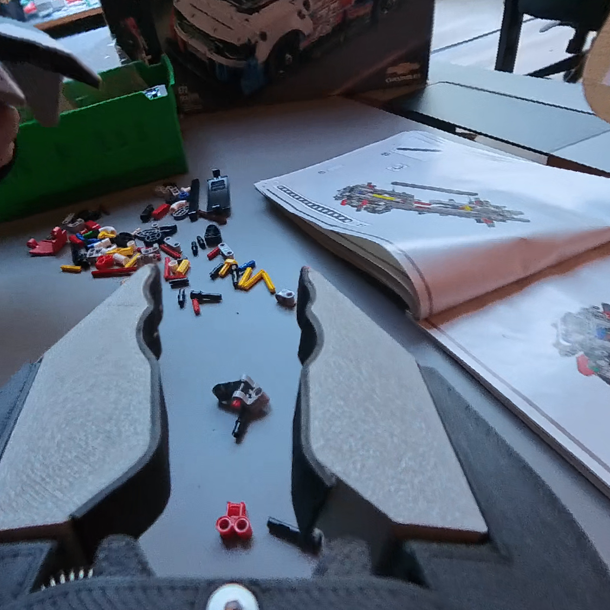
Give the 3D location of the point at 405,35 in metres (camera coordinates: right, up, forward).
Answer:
(0.124, 0.361, 0.625)

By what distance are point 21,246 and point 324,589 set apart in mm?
504

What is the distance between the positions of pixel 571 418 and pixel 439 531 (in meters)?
0.19

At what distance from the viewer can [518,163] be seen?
1.361 feet

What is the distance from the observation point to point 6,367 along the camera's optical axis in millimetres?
289

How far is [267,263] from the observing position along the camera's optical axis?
1.180ft

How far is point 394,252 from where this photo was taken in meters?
0.28

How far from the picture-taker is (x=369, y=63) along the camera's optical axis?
64.9 centimetres

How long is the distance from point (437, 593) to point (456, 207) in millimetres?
333

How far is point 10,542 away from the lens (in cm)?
5.4

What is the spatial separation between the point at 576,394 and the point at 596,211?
0.500 ft

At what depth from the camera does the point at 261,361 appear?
27.5cm

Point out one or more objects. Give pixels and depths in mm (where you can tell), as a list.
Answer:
- black pin (291, 530)
- green bin (94, 142): 464 mm
- red connector (234, 525): 190 mm
- open instruction booklet (471, 209): 352 mm

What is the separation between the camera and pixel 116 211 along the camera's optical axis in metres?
0.47

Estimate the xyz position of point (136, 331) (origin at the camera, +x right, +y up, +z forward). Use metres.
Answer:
(-0.040, -0.006, 0.096)
